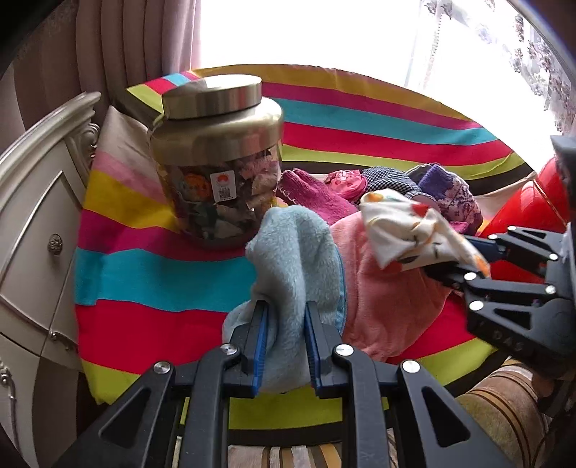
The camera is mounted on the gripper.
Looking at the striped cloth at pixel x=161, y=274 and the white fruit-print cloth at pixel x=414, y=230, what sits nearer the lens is the white fruit-print cloth.
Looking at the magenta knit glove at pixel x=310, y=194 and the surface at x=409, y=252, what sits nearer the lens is the surface at x=409, y=252.
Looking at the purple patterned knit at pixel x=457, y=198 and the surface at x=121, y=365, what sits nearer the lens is the surface at x=121, y=365.
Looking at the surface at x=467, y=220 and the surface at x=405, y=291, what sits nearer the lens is the surface at x=405, y=291.
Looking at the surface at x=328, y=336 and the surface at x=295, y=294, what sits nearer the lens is the surface at x=328, y=336.
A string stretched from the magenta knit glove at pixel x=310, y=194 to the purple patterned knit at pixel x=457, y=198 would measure 9.3 inches.
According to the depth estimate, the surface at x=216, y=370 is 2.5 inches from the camera.
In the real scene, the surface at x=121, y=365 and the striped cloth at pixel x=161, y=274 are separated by 4.2 inches, point to point.
